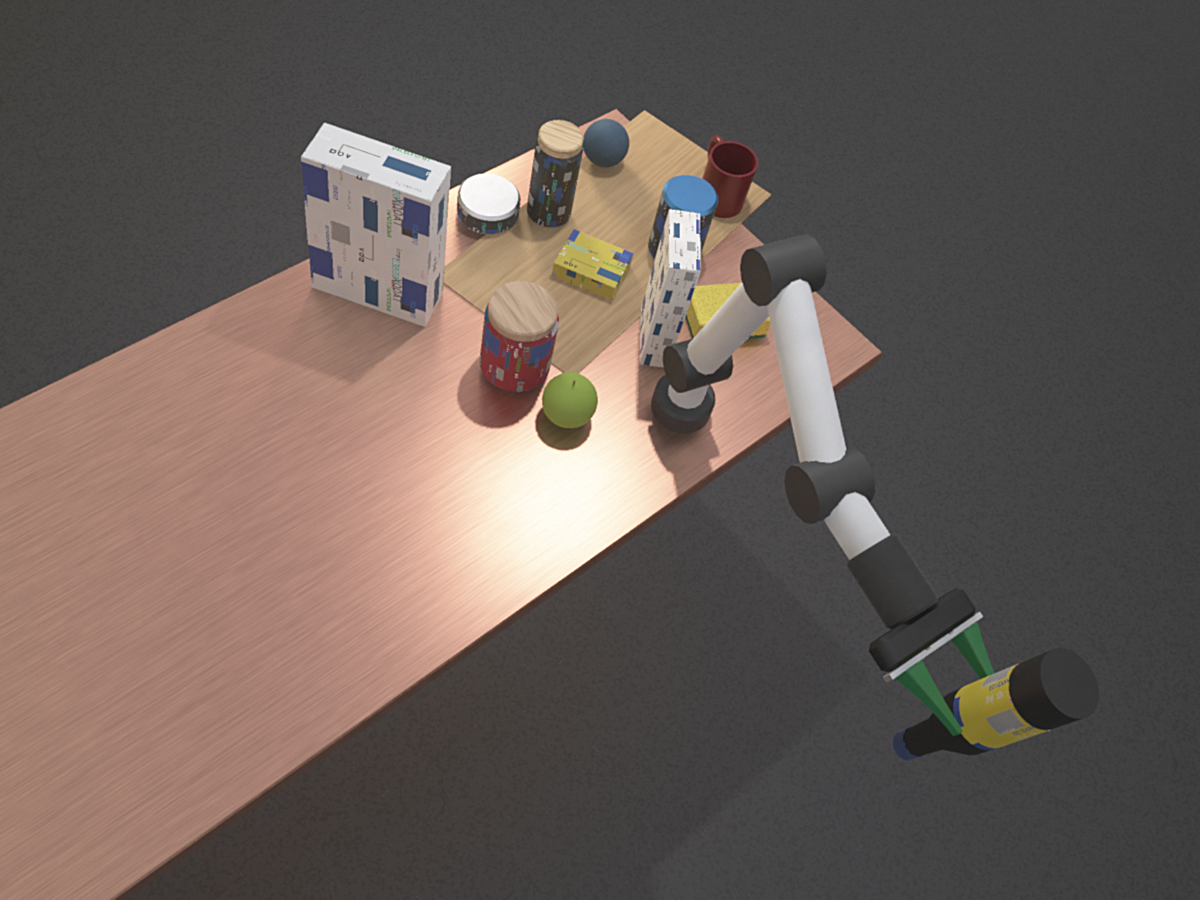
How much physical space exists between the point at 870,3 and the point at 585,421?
2.134 m

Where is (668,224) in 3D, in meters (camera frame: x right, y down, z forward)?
(0.081, -0.267, 1.387)

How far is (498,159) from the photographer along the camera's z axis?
2.556 metres

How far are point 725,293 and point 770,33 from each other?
1649 mm

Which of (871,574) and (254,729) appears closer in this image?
(871,574)

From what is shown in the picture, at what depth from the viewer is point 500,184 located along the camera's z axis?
1.584 m

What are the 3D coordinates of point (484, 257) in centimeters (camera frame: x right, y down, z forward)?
(-15.3, -25.6, 155.7)

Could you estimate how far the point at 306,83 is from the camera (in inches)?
102.00

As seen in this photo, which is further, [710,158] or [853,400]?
[853,400]

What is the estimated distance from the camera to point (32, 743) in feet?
3.746

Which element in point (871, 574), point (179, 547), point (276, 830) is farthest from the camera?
point (276, 830)

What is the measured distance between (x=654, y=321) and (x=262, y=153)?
4.505 feet

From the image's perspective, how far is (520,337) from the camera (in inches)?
53.40

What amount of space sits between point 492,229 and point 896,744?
2.748ft

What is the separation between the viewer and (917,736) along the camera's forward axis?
1.125m

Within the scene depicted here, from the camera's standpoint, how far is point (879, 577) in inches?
42.39

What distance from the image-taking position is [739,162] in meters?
1.655
